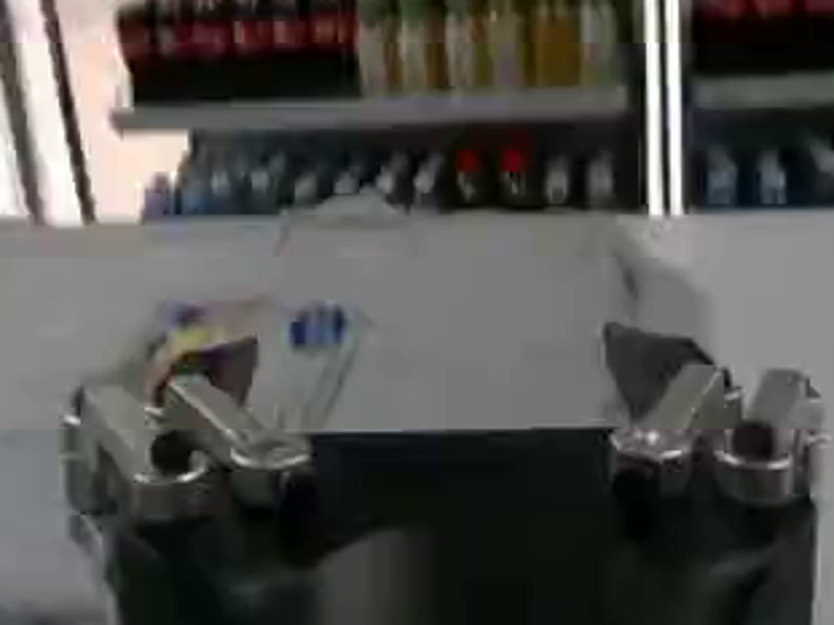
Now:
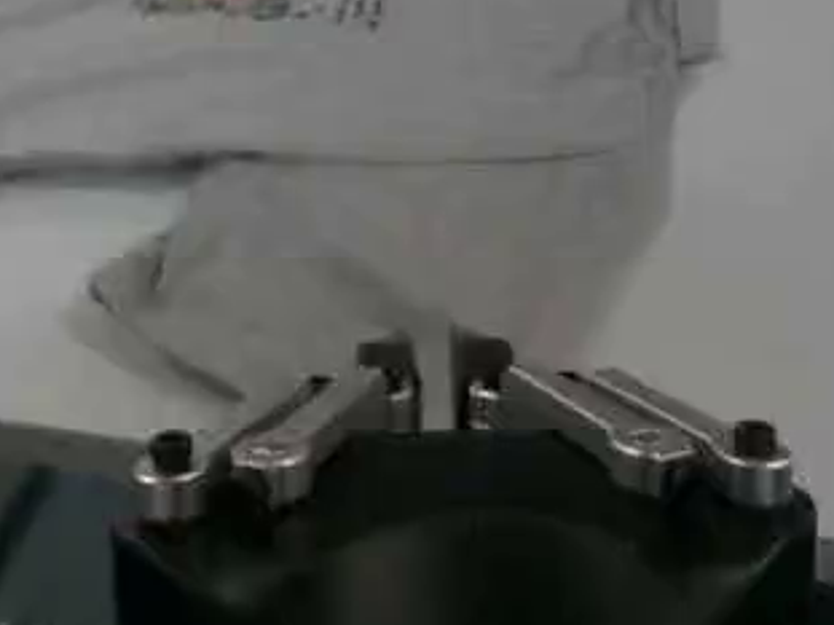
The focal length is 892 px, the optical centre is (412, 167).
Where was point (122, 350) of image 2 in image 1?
out of view
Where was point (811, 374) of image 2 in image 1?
out of view
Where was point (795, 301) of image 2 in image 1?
out of view
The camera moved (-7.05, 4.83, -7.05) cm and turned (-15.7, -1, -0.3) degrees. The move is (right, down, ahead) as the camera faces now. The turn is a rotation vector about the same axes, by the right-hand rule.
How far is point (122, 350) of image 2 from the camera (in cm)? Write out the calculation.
Match in image 1: out of view, so can't triangulate
Depth by eye ≈ 31.9 cm
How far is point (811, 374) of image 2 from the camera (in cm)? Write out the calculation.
Match in image 1: out of view, so can't triangulate
Depth by eye ≈ 29.2 cm
